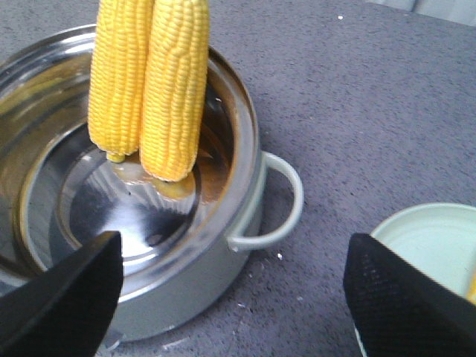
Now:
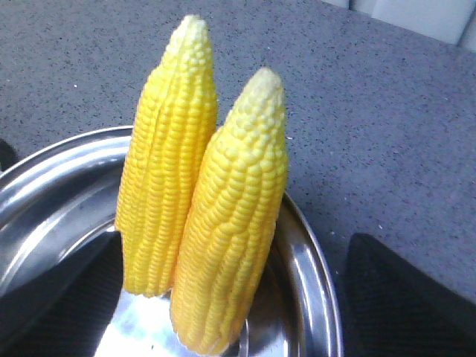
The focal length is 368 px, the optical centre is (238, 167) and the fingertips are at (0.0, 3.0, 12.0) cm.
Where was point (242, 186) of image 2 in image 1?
[182, 16]
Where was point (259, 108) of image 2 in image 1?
out of view
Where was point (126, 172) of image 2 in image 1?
[98, 37]
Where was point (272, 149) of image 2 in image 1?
out of view
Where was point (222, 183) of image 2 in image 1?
[169, 16]
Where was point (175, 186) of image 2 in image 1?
[135, 42]
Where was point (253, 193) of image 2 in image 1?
[189, 21]
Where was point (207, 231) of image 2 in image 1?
[163, 59]
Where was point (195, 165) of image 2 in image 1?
[148, 24]
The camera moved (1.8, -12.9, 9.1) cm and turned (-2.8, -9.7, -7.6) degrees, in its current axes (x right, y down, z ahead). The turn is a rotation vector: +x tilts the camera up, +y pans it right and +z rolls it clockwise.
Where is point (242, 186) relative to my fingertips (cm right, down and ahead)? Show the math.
Same point in image 1: (182, 16)
Lens distortion: small
Corrected for the turn = (182, 16) rotated by (2.8, 9.7, 7.6) degrees = (266, -6)
Parallax in y = -6 - 186 = -192 px
Pixels from centre = -6 - 167 = -173 px
Depth = (focal length * move down - pixels from centre * move ahead) / parallax = (368 * (-12.9) - (-173) * 9.1) / (-192) = (-4747.2 - (-1574.3)) / (-192) = -3172.9 / (-192) = 16.5 cm
Right of the camera = (x - centre x) * depth / focal length = (242 - 238) * 16.5 / 368 = 0.2 cm
Down from the camera = (y - centre y) * depth / focal length = (186 - 167) * 16.5 / 368 = 0.9 cm
From the fingertips = (right, down, depth) - fingertips = (0.2, 0.9, 16.5) - (0.0, 3.0, 12.0) = (0.2, -2.1, 4.5) cm
Between the fingers? no
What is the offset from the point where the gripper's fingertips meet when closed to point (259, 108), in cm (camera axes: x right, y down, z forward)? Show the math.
Same point in image 1: out of view, so can't triangulate
Depth: about 15.6 cm
Right of the camera = (x - centre x) * depth / focal length = (259 - 238) * 15.6 / 368 = 0.9 cm
Down from the camera = (y - centre y) * depth / focal length = (108 - 167) * 15.6 / 368 = -2.5 cm
From the fingertips = (right, down, depth) - fingertips = (0.9, -2.5, 15.6) - (0.0, 3.0, 12.0) = (0.9, -5.5, 3.6) cm
Between the fingers? no
